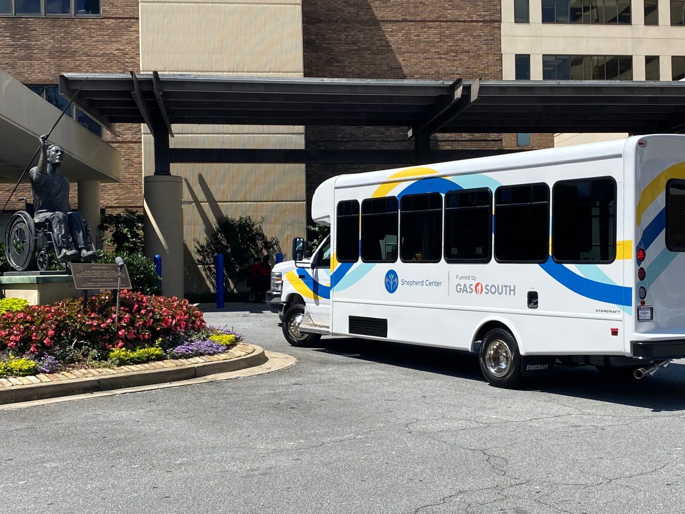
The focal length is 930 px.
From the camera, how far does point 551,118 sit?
97.7 feet

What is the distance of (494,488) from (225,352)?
7574 millimetres

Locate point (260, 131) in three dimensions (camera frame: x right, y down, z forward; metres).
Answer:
(-3.21, -4.94, 36.64)

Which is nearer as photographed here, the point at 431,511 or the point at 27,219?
the point at 431,511

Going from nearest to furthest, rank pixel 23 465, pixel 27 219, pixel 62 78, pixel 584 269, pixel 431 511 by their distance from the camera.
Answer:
pixel 431 511 < pixel 23 465 < pixel 584 269 < pixel 27 219 < pixel 62 78

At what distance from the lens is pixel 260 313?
83.4 feet

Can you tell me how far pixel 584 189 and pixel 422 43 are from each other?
104 ft

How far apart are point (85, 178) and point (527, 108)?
49.8 feet

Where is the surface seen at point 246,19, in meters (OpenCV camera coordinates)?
(-3.72, -9.25, 36.35)

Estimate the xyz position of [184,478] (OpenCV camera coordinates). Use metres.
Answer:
(-1.19, 1.68, 7.10)

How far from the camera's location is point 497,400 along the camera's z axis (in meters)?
10.5

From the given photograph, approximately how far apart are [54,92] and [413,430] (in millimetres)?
31833

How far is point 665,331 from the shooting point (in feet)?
32.8

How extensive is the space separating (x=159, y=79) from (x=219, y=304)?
7.47m

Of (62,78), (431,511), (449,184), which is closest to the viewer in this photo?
(431,511)

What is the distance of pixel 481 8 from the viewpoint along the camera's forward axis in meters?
41.9

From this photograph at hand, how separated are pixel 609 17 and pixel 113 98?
1150 inches

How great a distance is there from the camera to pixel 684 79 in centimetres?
4563

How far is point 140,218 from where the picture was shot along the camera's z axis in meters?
34.8

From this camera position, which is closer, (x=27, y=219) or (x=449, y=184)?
(x=449, y=184)

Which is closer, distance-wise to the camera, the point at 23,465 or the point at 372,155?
the point at 23,465

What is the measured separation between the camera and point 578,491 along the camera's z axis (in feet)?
21.2

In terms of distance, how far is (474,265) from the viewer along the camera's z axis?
12044mm
